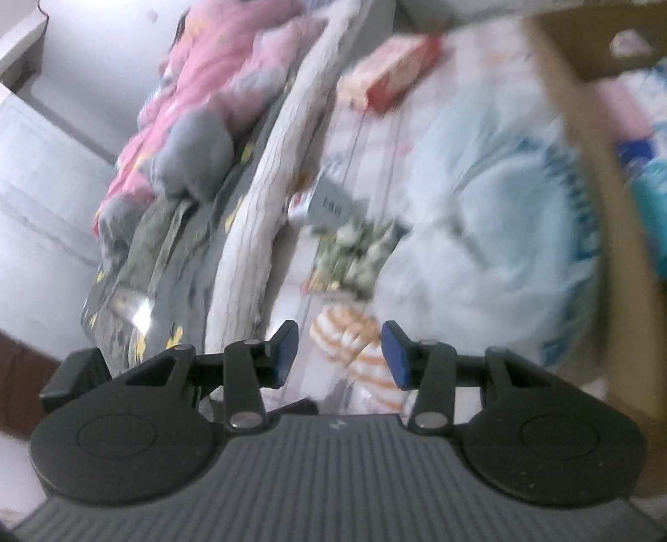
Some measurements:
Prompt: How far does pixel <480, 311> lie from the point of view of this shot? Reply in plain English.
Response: About 14.7 centimeters from the camera.

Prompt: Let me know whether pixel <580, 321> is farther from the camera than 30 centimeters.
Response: no

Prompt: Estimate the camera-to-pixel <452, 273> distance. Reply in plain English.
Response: It's roughly 16.4 centimeters from the lens.

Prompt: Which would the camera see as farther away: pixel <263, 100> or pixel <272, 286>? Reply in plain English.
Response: I think pixel <263, 100>.

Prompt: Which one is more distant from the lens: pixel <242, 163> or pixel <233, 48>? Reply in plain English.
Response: Pixel <233, 48>, it's more distant.

